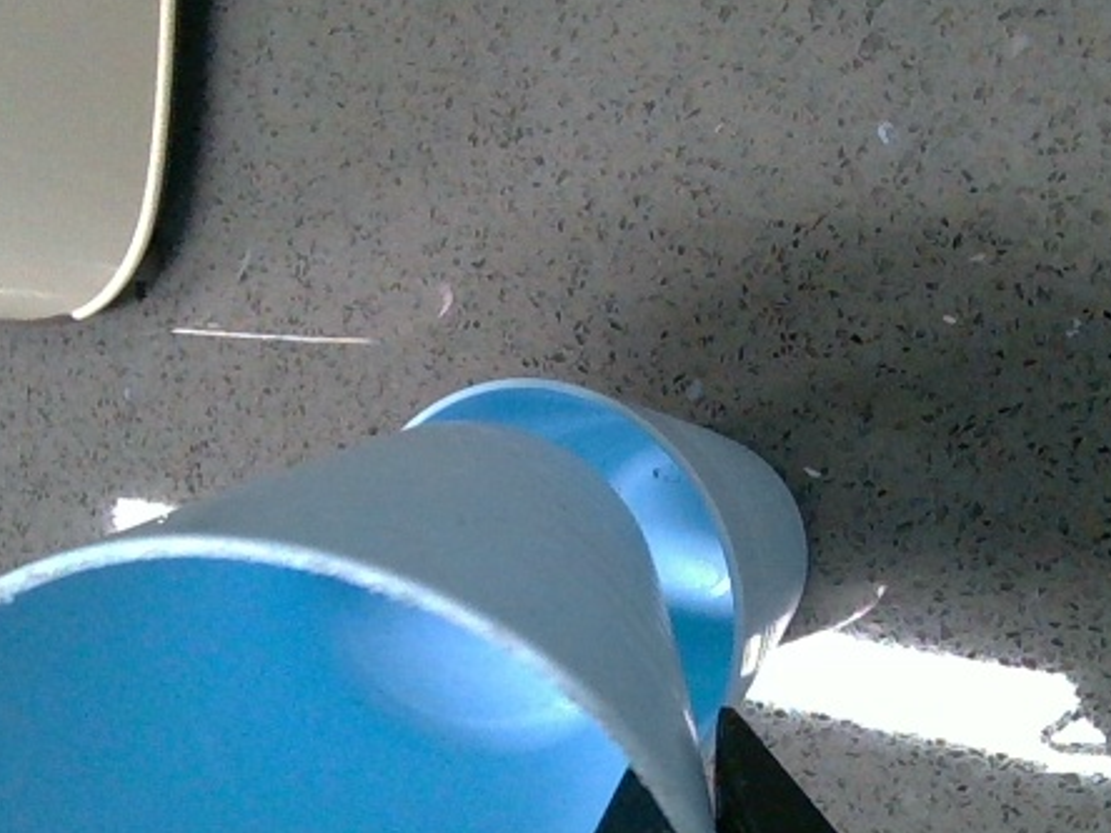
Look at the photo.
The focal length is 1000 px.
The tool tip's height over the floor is 5.3 in.
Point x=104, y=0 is 1.4 in above the floor.
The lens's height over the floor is 8.8 in.
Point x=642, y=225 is 0.0 in above the floor.
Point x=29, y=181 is 2.0 in above the floor.
